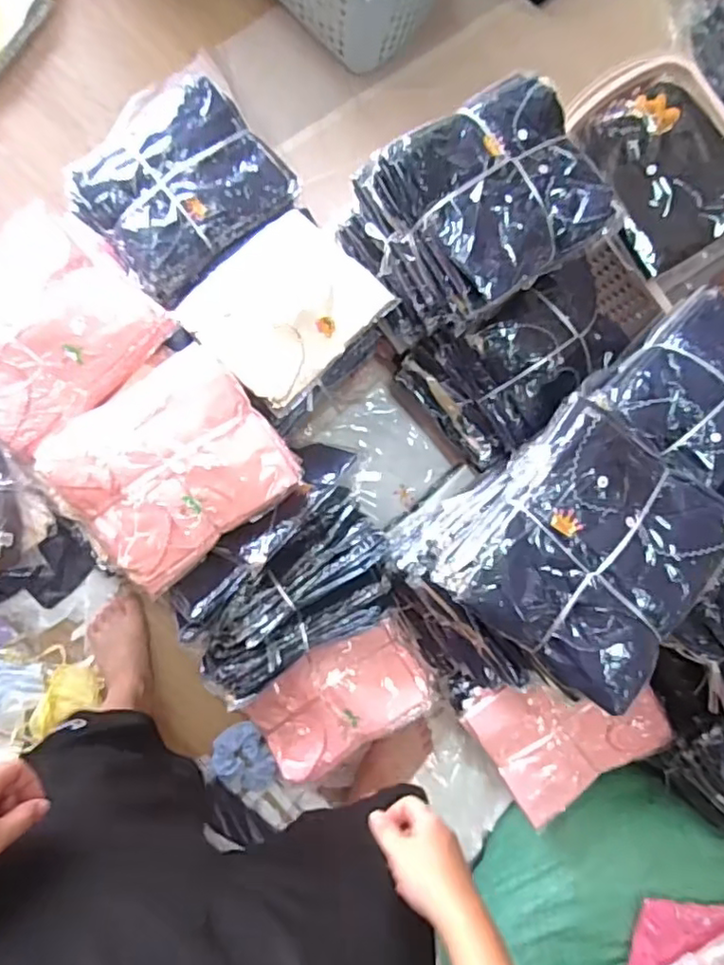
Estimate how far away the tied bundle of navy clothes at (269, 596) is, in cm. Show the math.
Opposite edges: (182, 639), (375, 523)
Physical size ≈ 33.6 cm
Size in the image = √((375 − 182)² + (639 − 523)²) = 225 px
Focal length ≈ 620 px
Depth = focal length × physical size / size in the image = 620 × 33.6 / 225 = 92.6 cm
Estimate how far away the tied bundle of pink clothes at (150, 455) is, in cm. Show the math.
Opposite edges: (86, 531), (250, 399)
Physical size ≈ 28.7 cm
Size in the image = √((250 − 86)² + (531 − 399)²) = 211 px
Depth = focal length × physical size / size in the image = 620 × 28.7 / 211 = 84.3 cm
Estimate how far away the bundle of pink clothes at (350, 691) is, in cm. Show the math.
Opposite edges: (268, 746), (418, 651)
Physical size ≈ 29.0 cm
Size in the image = √((418 − 268)² + (746 − 651)²) = 178 px
Depth = focal length × physical size / size in the image = 620 × 29.0 / 178 = 101.0 cm
